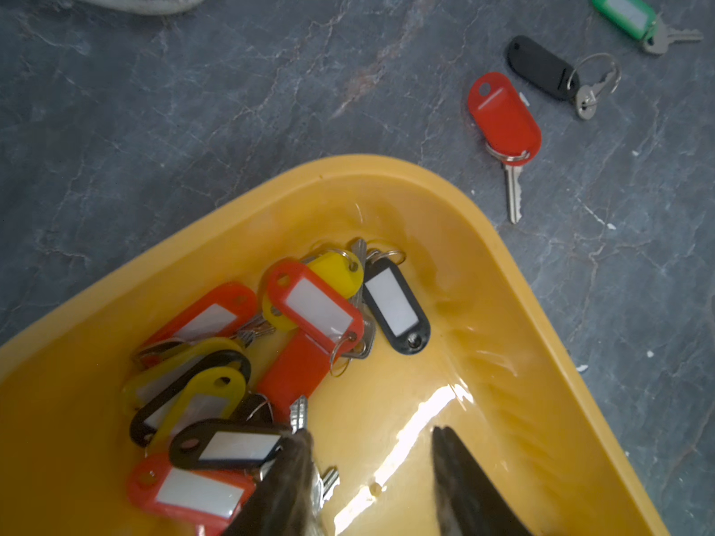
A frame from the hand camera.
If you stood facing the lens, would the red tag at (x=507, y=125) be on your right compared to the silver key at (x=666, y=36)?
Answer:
yes
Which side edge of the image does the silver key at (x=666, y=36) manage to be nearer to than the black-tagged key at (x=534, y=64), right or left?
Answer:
right
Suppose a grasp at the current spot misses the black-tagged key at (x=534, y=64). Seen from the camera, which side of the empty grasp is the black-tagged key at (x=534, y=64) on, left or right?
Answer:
right
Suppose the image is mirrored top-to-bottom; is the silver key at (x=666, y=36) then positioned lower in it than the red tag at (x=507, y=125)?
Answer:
yes
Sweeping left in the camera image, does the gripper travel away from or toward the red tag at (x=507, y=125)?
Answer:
away from
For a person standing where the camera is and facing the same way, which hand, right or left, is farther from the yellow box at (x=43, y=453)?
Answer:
right
